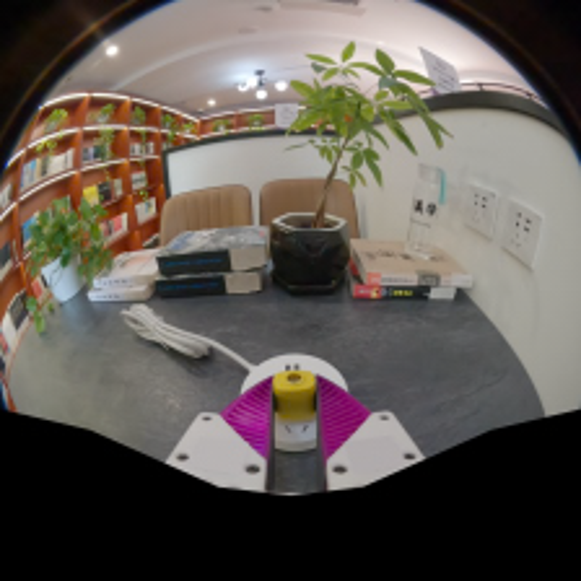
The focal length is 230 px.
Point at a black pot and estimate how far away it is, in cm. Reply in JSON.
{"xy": [304, 258], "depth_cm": 33.8}
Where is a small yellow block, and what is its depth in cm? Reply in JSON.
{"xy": [294, 390], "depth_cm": 13.0}
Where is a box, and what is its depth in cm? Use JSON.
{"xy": [237, 250], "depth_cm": 36.0}
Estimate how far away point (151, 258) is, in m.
0.448
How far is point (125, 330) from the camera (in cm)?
30.8
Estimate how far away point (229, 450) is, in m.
0.072
